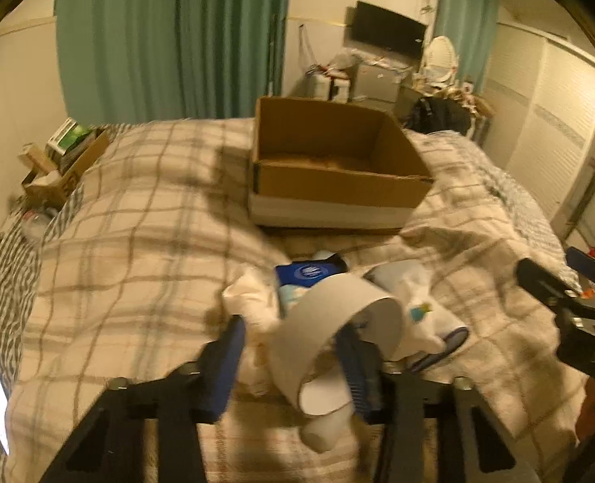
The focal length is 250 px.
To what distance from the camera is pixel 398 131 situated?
34.9 cm

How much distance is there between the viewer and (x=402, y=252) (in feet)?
1.036

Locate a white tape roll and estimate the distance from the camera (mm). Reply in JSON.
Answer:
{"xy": [331, 317], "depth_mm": 107}

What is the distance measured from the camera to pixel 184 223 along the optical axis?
230 mm

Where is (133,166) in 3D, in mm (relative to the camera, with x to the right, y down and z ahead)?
(-218, -105, 273)

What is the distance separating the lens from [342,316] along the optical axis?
10.5cm

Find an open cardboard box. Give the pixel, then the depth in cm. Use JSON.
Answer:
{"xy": [339, 184], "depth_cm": 25.7}

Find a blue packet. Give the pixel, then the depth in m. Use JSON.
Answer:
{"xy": [309, 273], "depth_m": 0.202}

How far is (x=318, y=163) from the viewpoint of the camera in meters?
0.423

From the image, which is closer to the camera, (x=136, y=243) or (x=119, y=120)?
(x=136, y=243)

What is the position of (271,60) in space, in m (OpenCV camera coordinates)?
(-0.213, -1.659, 1.824)

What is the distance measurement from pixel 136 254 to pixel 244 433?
0.180 meters

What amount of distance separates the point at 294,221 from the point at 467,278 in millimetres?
213

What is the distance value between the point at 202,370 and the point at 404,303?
0.593 feet

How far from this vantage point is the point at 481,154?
452 millimetres

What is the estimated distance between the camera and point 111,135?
0.499 metres

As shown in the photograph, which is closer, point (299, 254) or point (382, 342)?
point (382, 342)

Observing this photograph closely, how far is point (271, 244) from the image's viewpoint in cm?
29.4

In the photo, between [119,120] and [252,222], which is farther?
[119,120]

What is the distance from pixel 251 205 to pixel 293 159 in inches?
7.03
